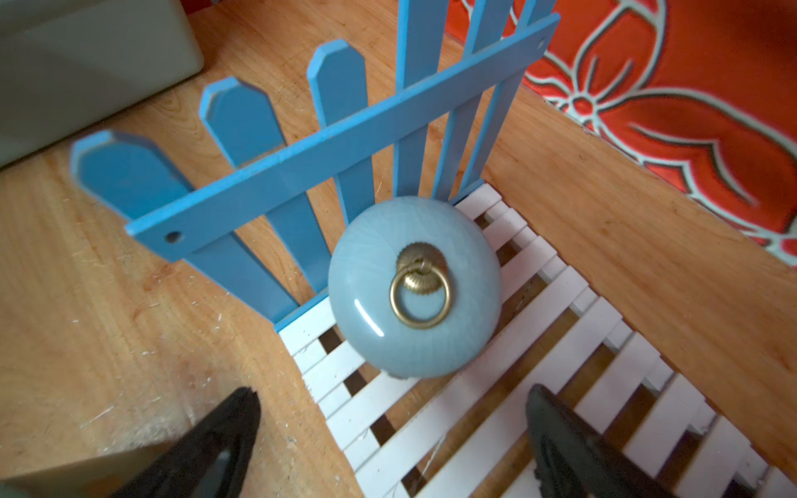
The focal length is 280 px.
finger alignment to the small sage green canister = Right: 0.009 meters; up: 0.028 meters.
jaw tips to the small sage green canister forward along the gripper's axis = 0.035 meters.
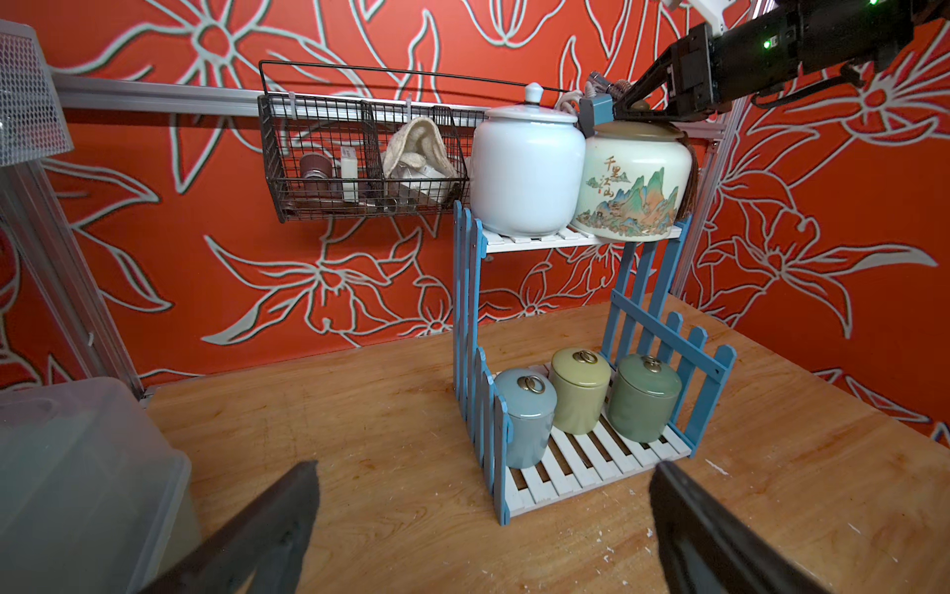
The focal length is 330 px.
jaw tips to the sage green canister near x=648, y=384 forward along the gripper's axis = 0.269 meters.
